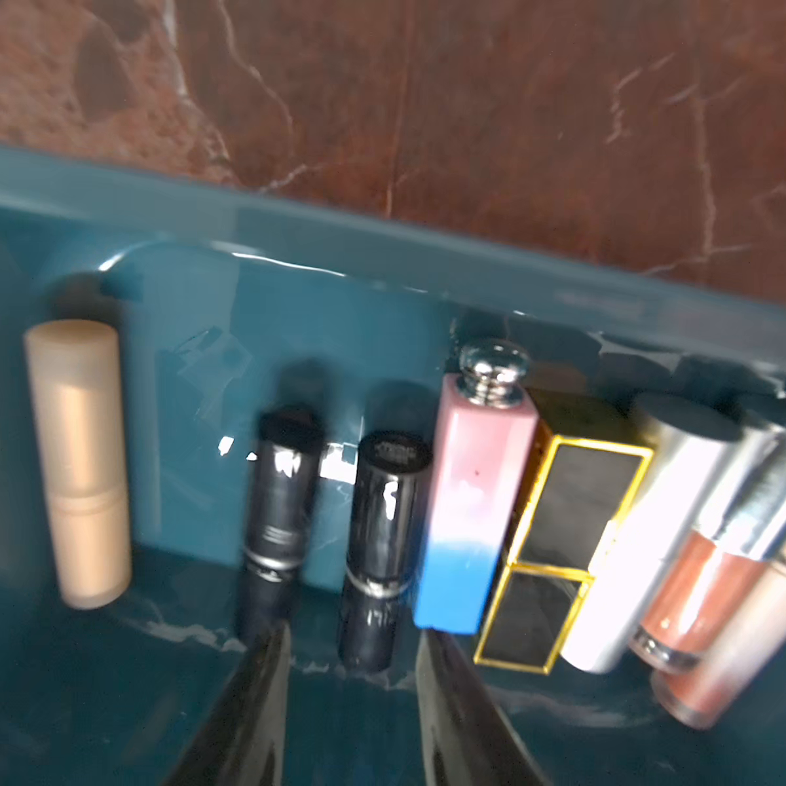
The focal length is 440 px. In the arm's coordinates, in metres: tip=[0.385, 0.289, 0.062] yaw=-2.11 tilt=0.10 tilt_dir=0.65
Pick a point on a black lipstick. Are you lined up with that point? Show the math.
Black lipstick: at (380, 545)
Where the gripper would land: (365, 547)
Offset right in the picture ~ 0.004 m
Offset up in the picture ~ 0.001 m
Picture right, in the arm's axes = (cos(yaw), sin(yaw)) = (cos(-2.11), sin(-2.11)) = (-0.513, -0.858)
Picture up, in the arm's axes = (-sin(yaw), cos(yaw)) = (0.858, -0.513)
Move = offset right * picture right + offset up * picture up = 0.004 * (-0.513, -0.858) + 0.001 * (0.858, -0.513) = (-0.001, -0.004) m
New position = tip + move = (0.385, 0.289) + (-0.001, -0.004) = (0.384, 0.285) m
Length of the move = sqrt((-0.001)**2 + (-0.004)**2) = 0.004 m
Lined up (within 0.02 m)? 0.004 < 0.02, so yes
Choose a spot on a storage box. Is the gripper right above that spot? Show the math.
Storage box: at (349, 230)
Where the gripper would land: (365, 547)
Offset right in the picture ~ 0.001 m
Offset up in the picture ~ 0.081 m
Picture right, in the arm's axes = (cos(yaw), sin(yaw)) = (cos(-2.11), sin(-2.11)) = (-0.513, -0.858)
Picture up, in the arm's axes = (-sin(yaw), cos(yaw)) = (0.858, -0.513)
Move = offset right * picture right + offset up * picture up = 0.001 * (-0.513, -0.858) + 0.081 * (0.858, -0.513) = (0.069, -0.042) m
New position = tip + move = (0.385, 0.289) + (0.069, -0.042) = (0.454, 0.247) m
Length of the move = sqrt(0.069**2 + (-0.042)**2) = 0.081 m
Lined up (within 0.02 m)? 0.081 >= 0.02, so no
